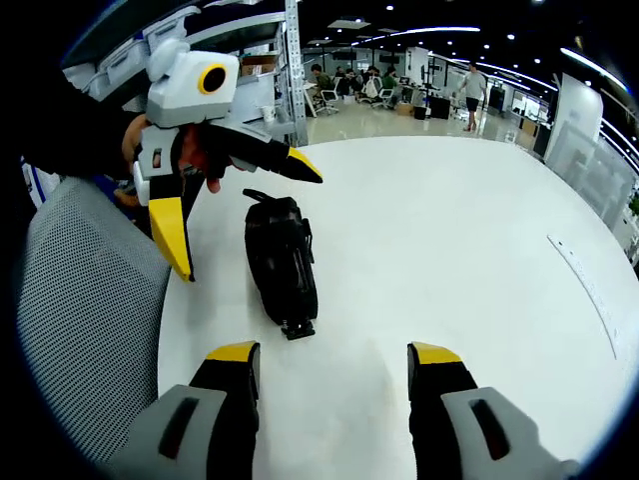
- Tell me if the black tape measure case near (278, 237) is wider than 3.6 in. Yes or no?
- No.
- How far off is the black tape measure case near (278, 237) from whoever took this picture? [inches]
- I'd say 5.8 in.
